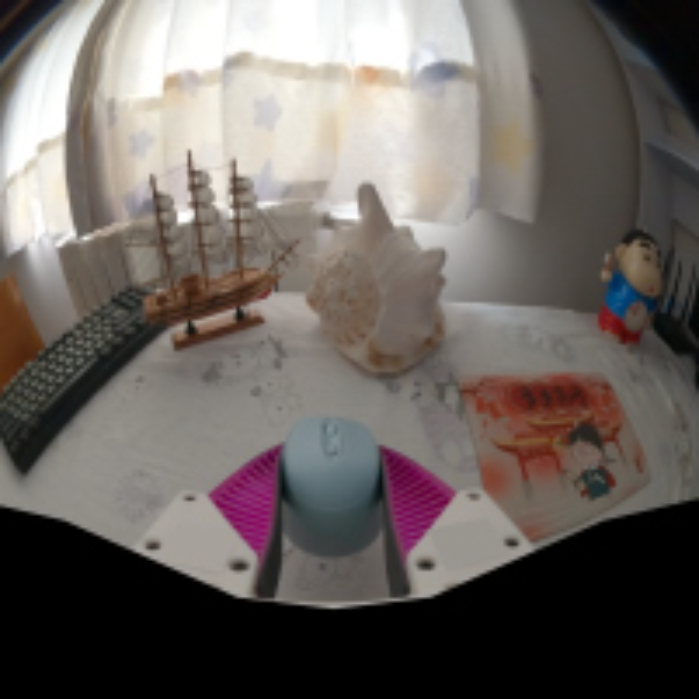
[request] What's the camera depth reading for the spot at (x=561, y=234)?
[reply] 22.7 inches.
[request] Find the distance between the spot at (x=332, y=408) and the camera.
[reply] 11.6 inches.
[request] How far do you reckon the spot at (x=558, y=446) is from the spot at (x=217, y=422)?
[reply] 13.6 inches.
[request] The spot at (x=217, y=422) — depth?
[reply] 10.5 inches.
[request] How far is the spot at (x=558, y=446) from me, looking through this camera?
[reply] 9.7 inches.
